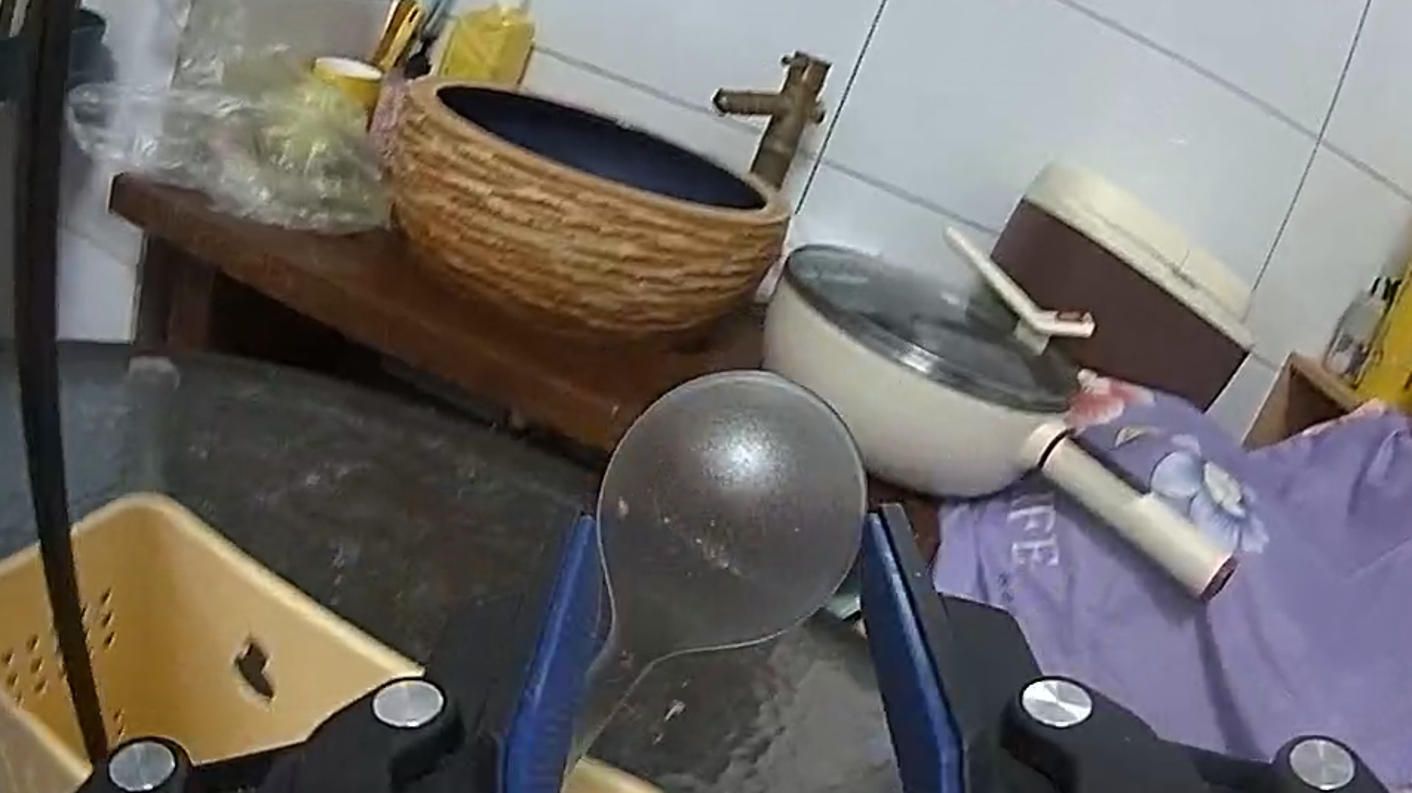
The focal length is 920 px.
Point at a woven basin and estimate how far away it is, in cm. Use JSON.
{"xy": [577, 227], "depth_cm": 69.8}
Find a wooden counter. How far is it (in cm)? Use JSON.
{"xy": [370, 301], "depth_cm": 69.3}
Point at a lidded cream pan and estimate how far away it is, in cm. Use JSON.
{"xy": [918, 375], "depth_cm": 66.5}
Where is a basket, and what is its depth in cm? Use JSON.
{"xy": [28, 672], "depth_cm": 14.4}
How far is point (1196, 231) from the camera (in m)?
1.05
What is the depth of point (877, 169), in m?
1.08
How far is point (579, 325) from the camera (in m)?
0.75
